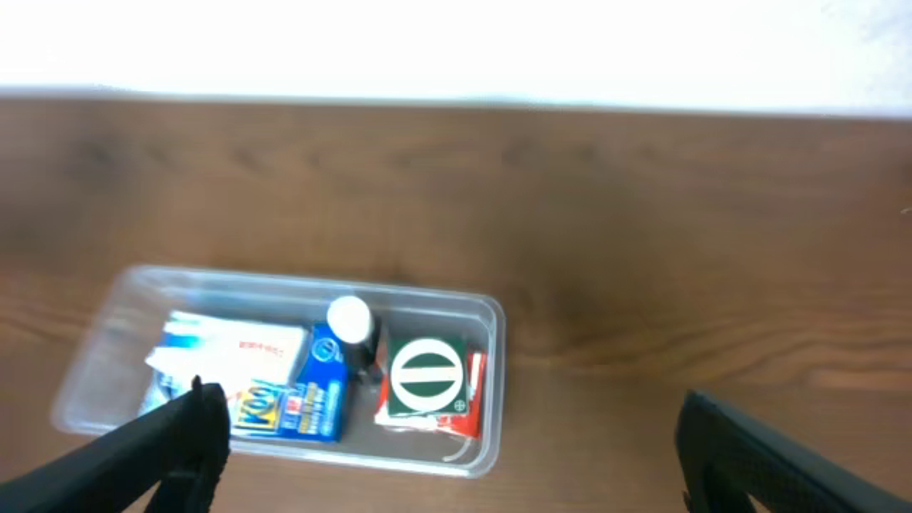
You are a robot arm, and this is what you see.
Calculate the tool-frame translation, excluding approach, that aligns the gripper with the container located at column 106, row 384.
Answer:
The gripper should go 28.5 cm left and 18.1 cm down.
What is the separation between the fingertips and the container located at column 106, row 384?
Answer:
My estimate: 40.5 cm.
